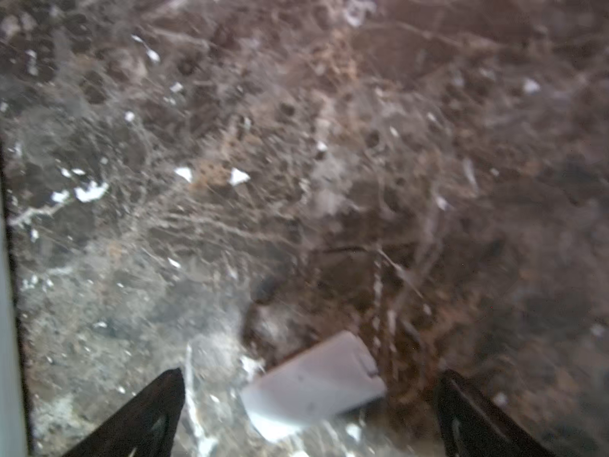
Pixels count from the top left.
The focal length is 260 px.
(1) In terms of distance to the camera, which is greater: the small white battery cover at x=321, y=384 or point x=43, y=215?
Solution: Point x=43, y=215
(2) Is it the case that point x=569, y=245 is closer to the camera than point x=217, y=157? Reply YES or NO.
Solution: YES
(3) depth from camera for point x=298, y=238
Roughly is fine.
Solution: Approx. 4 in
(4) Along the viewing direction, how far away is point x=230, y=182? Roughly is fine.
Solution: Approx. 5 in
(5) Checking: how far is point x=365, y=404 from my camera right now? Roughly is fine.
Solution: Approx. 4 in
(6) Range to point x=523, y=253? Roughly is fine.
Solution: Approx. 3 in
